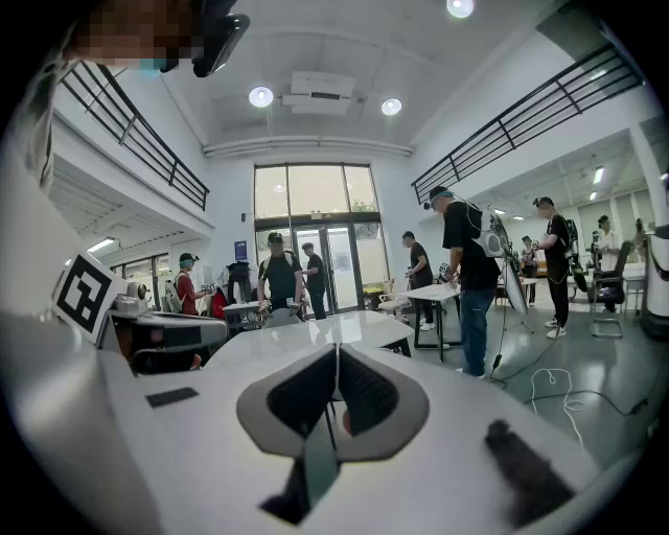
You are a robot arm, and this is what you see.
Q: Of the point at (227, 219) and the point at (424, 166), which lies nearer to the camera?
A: The point at (227, 219).
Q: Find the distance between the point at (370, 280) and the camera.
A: 4.43 meters.
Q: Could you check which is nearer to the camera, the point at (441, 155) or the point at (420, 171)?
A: The point at (441, 155).
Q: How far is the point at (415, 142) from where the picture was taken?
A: 3.98 meters.
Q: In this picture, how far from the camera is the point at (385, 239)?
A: 4.50 meters.
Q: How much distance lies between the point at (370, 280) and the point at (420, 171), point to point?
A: 3.76 meters.
